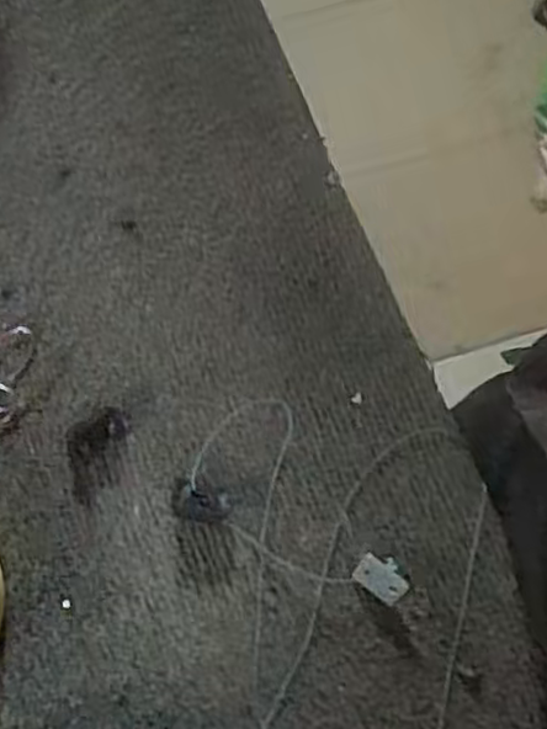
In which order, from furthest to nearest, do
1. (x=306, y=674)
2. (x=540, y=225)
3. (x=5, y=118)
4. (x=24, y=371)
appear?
(x=540, y=225) > (x=5, y=118) > (x=24, y=371) > (x=306, y=674)

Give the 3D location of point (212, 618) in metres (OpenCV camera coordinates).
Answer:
(-0.025, 0.105, 0.346)

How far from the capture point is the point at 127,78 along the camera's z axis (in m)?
0.44

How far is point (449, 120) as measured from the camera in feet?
6.06

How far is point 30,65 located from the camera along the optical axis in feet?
1.44

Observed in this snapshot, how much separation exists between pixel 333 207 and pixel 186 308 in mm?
92

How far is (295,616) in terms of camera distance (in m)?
0.35

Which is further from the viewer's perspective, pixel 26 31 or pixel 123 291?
pixel 26 31

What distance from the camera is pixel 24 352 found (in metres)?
0.38

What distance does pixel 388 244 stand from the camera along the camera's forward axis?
171.5cm

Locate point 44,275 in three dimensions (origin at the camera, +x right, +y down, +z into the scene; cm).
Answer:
(-10.6, -4.1, 39.5)

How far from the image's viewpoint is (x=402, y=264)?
1.70 meters

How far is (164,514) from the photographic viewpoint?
0.36 m

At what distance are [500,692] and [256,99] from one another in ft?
0.99

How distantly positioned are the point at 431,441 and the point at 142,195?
0.594ft

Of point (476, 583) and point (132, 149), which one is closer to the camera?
point (476, 583)

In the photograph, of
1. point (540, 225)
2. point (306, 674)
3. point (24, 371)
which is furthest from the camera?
point (540, 225)

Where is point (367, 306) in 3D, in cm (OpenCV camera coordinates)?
(4.4, -2.7, 41.1)

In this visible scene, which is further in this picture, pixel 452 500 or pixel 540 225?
pixel 540 225

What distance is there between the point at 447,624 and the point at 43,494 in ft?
0.58

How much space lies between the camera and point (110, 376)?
382mm

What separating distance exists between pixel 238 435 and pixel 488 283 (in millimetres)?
1406

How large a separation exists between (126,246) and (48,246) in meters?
0.04
